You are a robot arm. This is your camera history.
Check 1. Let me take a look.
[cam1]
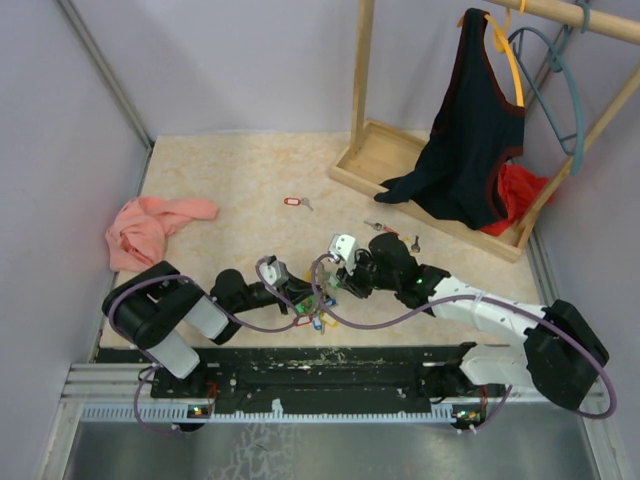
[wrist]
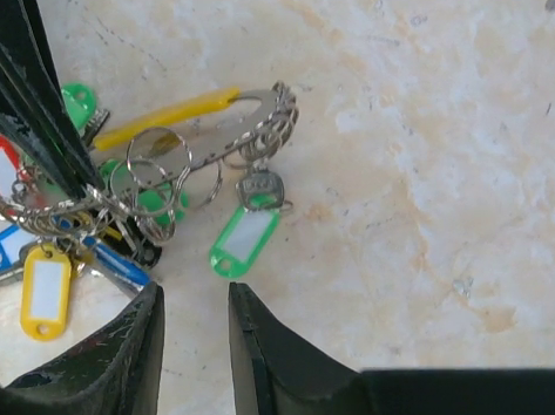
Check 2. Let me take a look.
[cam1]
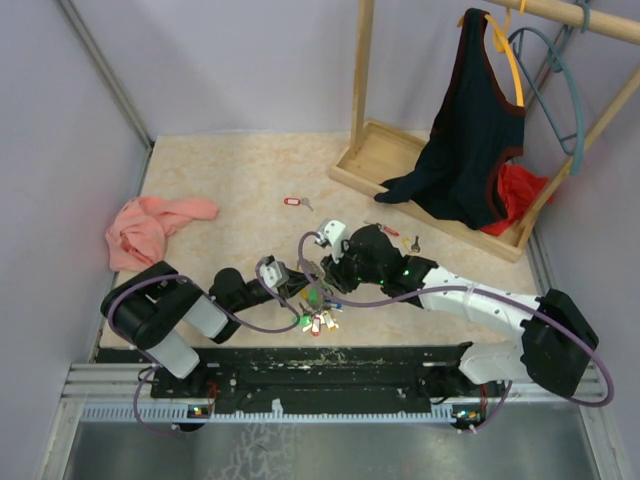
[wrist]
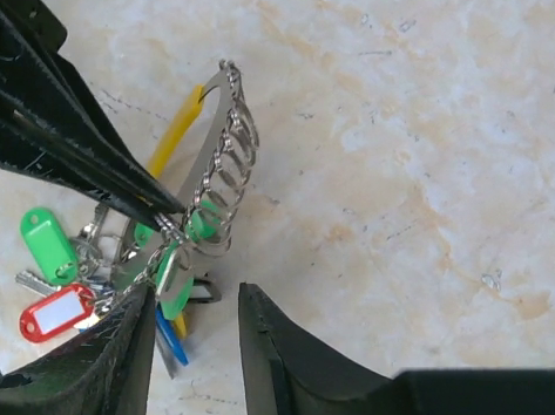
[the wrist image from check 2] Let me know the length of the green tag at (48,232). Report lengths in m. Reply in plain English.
The longest measurement of the green tag at (48,232) is around 0.049 metres.
